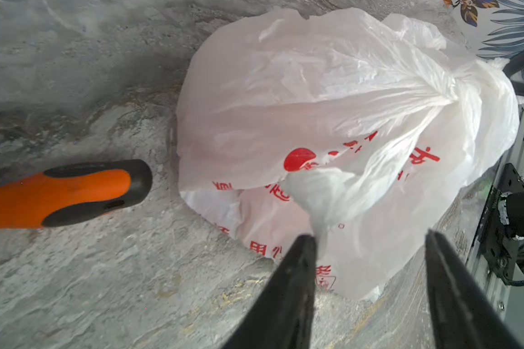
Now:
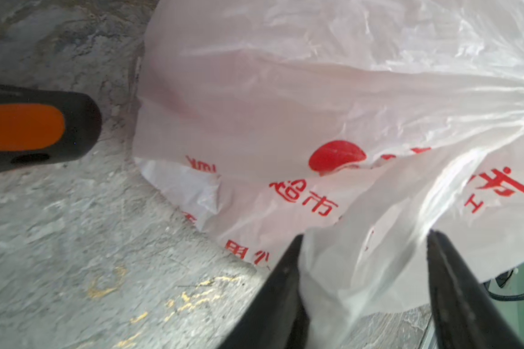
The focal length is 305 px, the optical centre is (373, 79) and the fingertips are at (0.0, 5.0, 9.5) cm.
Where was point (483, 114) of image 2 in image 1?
[380, 113]
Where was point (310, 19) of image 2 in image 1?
[270, 80]
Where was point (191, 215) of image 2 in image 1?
[225, 227]
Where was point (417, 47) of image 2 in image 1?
[335, 83]
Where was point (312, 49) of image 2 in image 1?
[275, 97]
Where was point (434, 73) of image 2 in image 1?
[352, 95]
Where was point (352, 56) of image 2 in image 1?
[298, 96]
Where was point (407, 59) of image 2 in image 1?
[331, 91]
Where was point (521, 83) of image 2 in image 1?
[406, 89]
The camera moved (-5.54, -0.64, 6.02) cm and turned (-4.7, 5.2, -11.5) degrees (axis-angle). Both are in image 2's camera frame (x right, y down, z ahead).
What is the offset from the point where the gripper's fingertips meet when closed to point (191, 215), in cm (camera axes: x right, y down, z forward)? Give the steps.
Match in image 1: (225, 227)
Lens distortion: small, but non-square pixels can throw off triangulation
Depth ≈ 16.0 cm
Right of the camera ≈ -9.5 cm
Down from the camera ≈ 6.7 cm
Offset = (right, down, depth) - fingertips = (-9.5, 6.7, 16.0) - (0.0, 5.0, 9.5) = (-9.5, 1.7, 6.5) cm
Is that point where the fingertips would close? no
